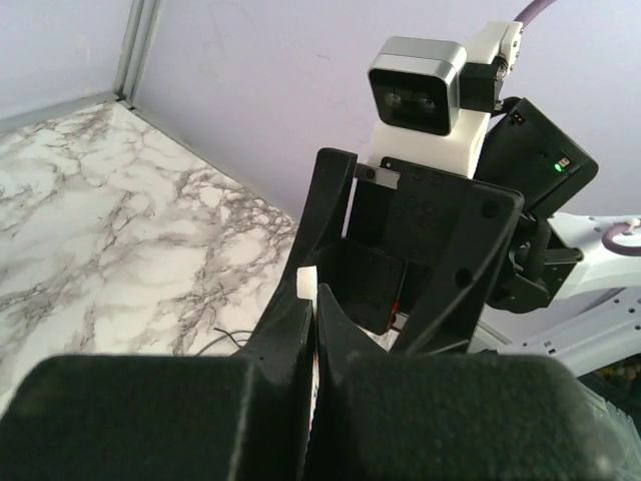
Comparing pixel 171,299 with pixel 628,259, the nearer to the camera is pixel 628,259.
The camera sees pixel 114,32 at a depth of 68.6 centimetres.
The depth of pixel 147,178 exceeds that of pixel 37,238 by 16.4 centimetres.
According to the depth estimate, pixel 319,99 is 70.2 centimetres from the camera.
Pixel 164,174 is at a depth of 65.3 centimetres.
